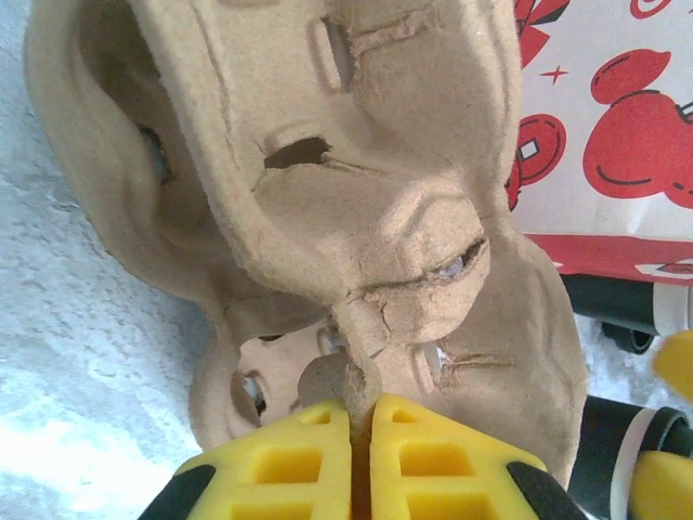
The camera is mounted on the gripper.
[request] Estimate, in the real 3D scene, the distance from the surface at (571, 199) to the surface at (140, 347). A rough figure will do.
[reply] about 0.18 metres
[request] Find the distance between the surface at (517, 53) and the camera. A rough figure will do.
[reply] about 0.11 metres
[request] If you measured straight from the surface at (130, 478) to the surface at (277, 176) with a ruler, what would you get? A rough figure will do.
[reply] about 0.14 metres
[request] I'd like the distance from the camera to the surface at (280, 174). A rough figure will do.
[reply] about 0.11 metres
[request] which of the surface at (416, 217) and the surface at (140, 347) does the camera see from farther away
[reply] the surface at (140, 347)
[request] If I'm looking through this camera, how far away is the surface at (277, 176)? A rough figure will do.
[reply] about 0.11 metres
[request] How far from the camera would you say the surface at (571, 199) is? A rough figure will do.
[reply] about 0.17 metres
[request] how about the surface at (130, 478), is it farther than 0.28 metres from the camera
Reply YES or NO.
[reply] NO
